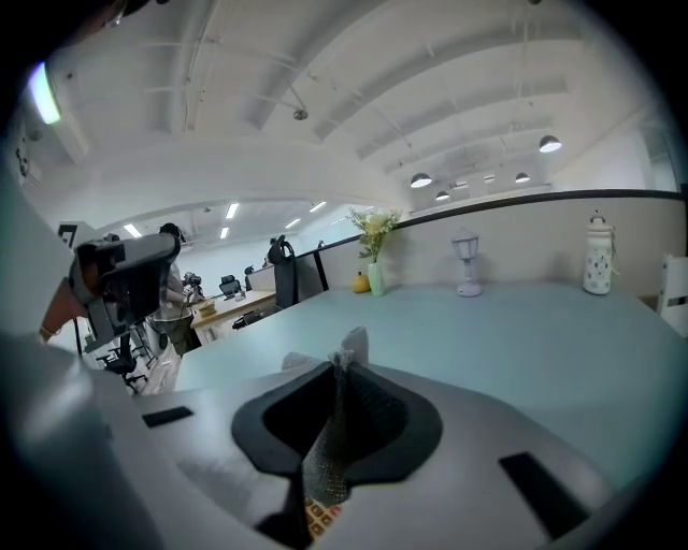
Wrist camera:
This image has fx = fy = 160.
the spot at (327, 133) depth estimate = 9.3 feet
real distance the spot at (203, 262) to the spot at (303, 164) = 15.0 feet
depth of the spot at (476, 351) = 0.7 feet
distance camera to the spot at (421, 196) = 18.6 feet
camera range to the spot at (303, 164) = 8.9 feet
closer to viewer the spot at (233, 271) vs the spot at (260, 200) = The spot at (260, 200)
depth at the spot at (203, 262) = 14.4 feet
